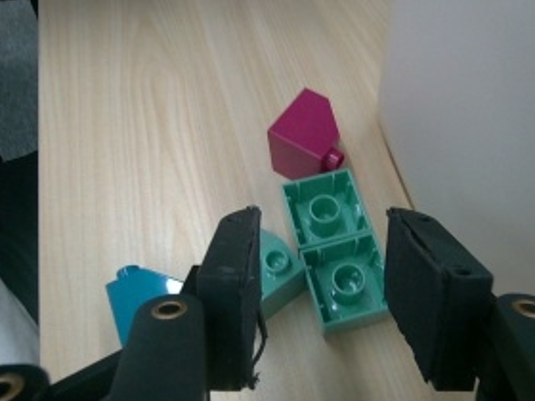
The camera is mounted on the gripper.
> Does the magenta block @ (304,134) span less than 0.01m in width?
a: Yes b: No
b
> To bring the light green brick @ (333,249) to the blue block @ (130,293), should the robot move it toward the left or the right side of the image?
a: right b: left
b
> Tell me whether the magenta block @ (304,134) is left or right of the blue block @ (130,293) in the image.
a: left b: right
b
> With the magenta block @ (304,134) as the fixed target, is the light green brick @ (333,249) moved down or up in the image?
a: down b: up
b
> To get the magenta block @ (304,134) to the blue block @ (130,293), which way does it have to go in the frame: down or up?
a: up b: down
b
